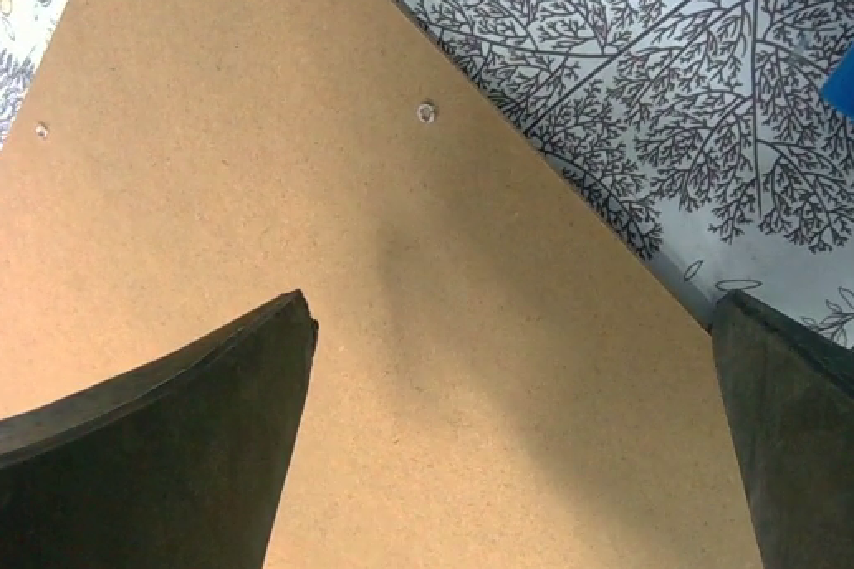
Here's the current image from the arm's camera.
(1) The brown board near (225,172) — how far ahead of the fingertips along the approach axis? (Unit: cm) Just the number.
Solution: 6
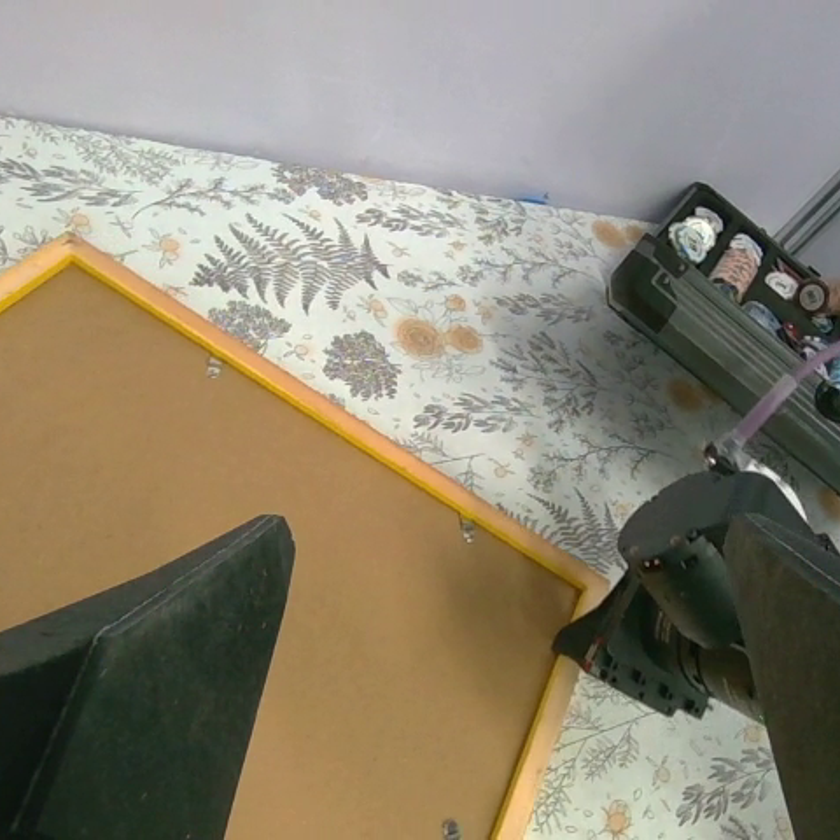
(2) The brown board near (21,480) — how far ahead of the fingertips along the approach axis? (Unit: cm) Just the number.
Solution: 16
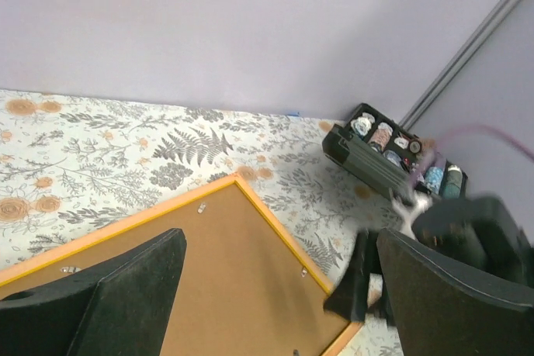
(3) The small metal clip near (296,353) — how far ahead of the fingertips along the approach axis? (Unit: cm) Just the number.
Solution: 4
